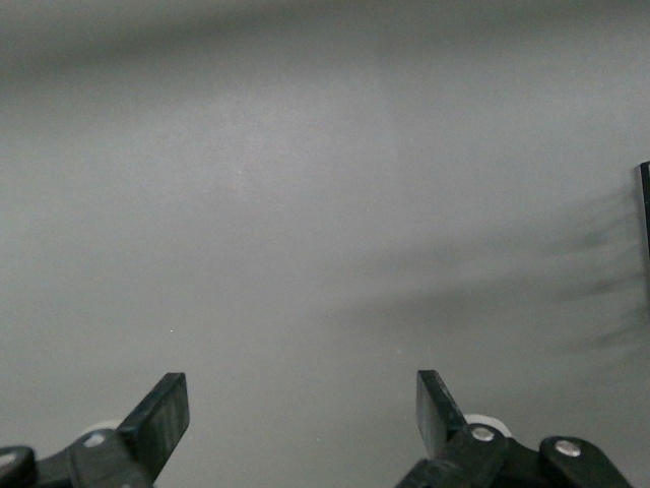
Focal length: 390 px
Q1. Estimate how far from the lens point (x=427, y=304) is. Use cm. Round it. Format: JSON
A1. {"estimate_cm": 55}

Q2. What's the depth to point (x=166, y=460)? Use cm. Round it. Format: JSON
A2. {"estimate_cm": 13}

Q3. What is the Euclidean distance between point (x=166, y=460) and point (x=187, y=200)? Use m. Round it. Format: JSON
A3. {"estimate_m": 0.45}

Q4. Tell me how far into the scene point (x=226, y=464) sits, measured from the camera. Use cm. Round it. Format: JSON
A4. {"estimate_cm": 60}

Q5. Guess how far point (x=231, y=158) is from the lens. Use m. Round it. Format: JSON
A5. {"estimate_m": 0.52}

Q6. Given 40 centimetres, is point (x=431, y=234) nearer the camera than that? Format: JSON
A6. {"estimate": false}

